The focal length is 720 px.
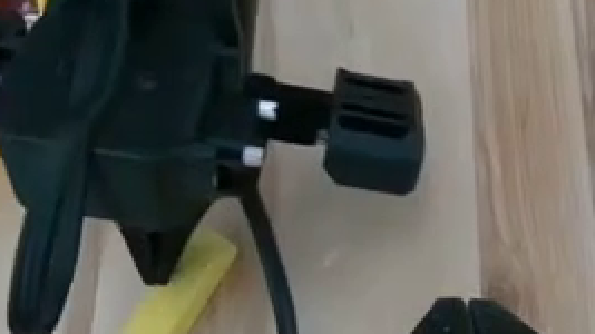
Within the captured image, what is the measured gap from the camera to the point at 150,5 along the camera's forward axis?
207 mm

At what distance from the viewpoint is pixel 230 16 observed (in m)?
0.21

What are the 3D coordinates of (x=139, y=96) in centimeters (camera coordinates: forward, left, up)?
(18.7, 3.8, 1.7)

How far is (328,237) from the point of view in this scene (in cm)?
29.8

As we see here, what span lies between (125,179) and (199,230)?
0.14 metres

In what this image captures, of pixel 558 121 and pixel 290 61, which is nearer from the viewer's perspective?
pixel 558 121

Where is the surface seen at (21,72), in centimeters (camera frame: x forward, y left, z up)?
(18.9, 6.6, 2.3)

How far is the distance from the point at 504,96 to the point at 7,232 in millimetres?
255

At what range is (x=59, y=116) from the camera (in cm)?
18.0

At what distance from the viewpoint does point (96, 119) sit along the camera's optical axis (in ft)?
0.59

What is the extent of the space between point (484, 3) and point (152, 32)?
16.6 cm

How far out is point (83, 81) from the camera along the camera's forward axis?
185 mm

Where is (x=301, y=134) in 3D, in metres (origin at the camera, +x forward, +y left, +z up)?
(0.246, -0.002, 0.011)

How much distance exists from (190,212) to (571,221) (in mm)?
141

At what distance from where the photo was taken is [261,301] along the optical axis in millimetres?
300

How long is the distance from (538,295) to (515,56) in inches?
4.01

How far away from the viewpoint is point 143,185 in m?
0.18

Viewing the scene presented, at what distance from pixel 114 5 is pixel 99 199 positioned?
0.05m

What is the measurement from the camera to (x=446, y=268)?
0.883 ft
